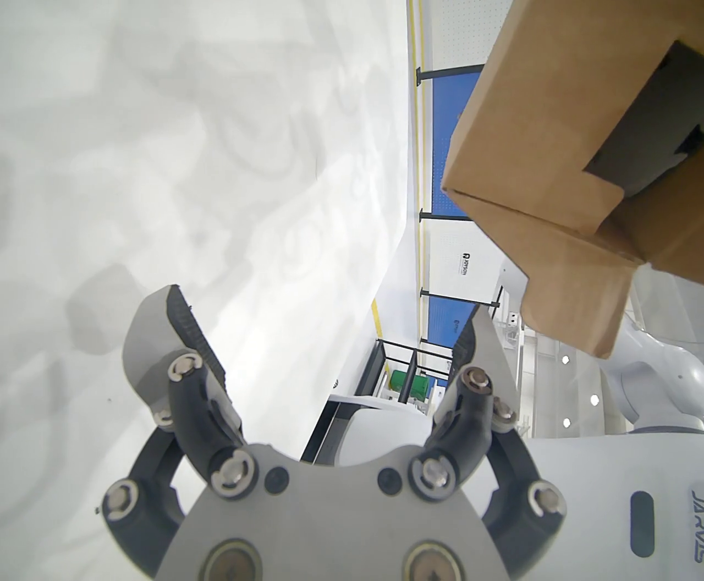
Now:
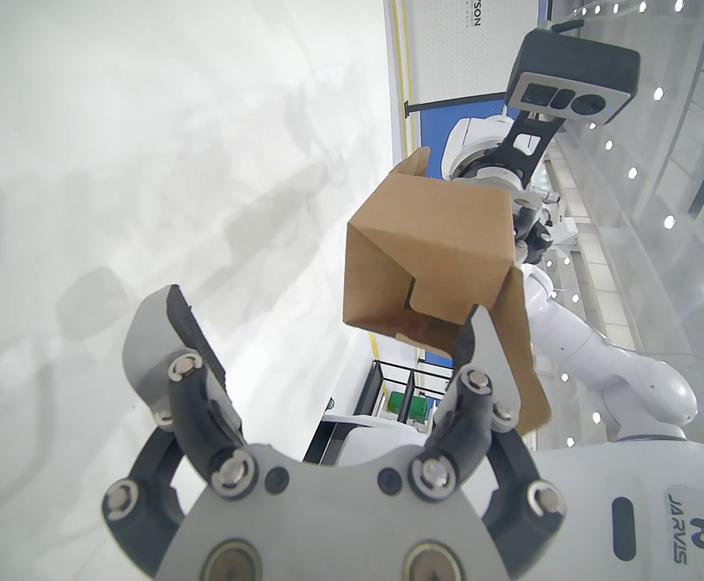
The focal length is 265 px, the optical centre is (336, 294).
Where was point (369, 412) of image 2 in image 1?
[371, 391]
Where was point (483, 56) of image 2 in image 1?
[501, 21]
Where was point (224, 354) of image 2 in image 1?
[220, 341]
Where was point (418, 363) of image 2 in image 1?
[420, 343]
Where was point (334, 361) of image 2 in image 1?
[341, 345]
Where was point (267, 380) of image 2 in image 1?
[270, 367]
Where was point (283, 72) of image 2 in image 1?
out of view
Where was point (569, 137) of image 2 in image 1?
hidden
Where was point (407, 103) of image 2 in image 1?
[419, 70]
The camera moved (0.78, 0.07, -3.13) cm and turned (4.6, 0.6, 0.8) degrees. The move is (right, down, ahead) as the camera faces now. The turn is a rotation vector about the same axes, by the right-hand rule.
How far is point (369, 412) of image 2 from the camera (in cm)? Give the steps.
In image 1: (371, 391)
Lens distortion: small
Without the rotation = (371, 391) rotated by (-4.6, -0.6, -0.8) degrees = (371, 415)
Shift in y = 415 - 412 = 3 px, too small to triangulate
Depth: about 246.2 cm
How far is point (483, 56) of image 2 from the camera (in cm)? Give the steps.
In image 1: (501, 21)
Lens distortion: too large to triangulate
Depth: about 202.2 cm
